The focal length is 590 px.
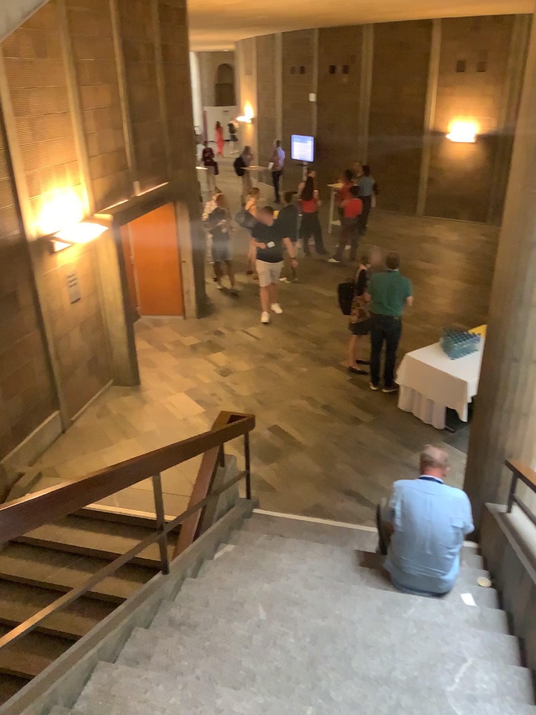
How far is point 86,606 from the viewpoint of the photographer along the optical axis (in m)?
2.81

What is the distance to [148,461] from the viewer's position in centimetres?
291

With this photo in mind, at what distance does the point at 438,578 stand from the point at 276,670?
141 cm

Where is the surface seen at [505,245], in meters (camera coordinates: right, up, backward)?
(1.69, 0.74, -4.21)

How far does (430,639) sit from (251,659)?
980 mm

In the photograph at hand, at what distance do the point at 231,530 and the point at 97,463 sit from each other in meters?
2.22

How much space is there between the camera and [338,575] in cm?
388

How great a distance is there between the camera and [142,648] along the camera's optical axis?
9.02ft

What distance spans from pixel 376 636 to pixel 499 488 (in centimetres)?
184

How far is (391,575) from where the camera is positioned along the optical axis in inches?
149

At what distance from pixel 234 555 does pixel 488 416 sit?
221cm

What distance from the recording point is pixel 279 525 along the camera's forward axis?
4754 millimetres

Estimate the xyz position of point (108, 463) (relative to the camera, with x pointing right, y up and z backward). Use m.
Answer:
(-0.68, -0.49, -2.56)

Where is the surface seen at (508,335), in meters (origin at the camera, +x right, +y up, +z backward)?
(1.74, 0.11, -4.28)

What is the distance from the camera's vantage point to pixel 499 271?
4297mm

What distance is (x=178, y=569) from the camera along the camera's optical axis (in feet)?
11.7

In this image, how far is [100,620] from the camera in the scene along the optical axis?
8.99 ft
